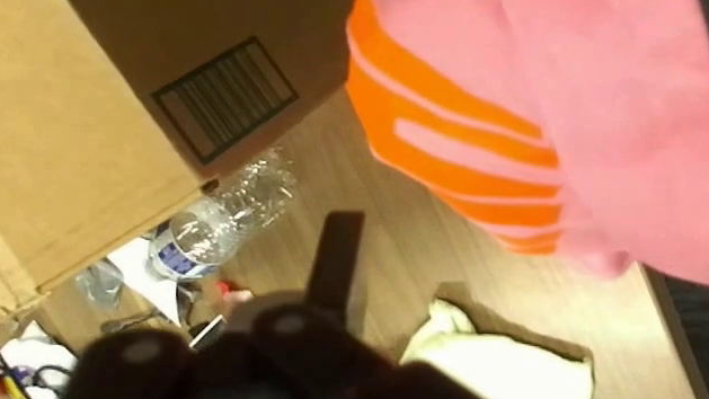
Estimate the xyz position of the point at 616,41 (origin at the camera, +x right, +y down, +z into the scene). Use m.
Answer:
(0.047, -0.028, 0.142)

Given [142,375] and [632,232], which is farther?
[632,232]

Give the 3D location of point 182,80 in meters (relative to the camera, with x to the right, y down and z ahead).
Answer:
(-0.076, -0.053, 0.371)

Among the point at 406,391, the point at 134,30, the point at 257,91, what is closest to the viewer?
the point at 406,391

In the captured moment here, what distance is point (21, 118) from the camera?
400 millimetres

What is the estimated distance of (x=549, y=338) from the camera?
654mm

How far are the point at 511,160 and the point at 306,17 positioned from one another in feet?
0.921

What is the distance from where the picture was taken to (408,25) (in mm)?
177

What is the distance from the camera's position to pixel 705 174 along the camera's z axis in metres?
0.145

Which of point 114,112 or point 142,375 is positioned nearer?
point 142,375

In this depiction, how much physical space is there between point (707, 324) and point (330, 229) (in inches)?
55.23

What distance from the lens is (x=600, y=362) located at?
639mm

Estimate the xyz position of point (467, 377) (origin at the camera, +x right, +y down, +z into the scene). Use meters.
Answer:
(0.094, 0.146, 0.690)

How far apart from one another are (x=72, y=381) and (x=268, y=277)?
68.6 cm

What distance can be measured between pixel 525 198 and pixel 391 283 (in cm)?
52.4

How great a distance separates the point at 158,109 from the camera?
0.358 metres

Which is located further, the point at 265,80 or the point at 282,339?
the point at 265,80

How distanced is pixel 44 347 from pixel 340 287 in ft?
3.379

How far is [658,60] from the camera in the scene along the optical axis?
0.138 meters

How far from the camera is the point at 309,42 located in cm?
43.7

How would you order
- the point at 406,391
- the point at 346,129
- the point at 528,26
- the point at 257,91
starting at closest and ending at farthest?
the point at 406,391 < the point at 528,26 < the point at 257,91 < the point at 346,129

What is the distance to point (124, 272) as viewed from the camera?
893 millimetres

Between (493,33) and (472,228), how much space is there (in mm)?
482
